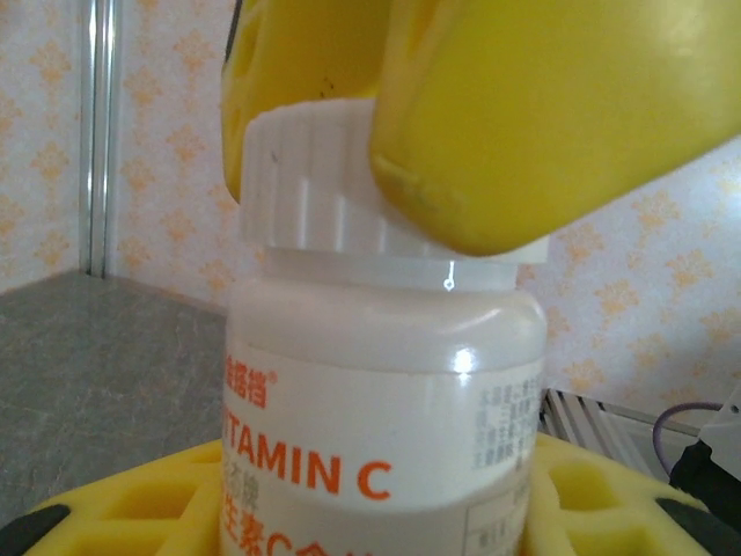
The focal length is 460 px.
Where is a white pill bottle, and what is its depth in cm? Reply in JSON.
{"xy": [384, 350], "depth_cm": 5.0}
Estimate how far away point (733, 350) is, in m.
0.61
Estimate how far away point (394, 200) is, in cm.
4.6
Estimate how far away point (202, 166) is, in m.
0.66
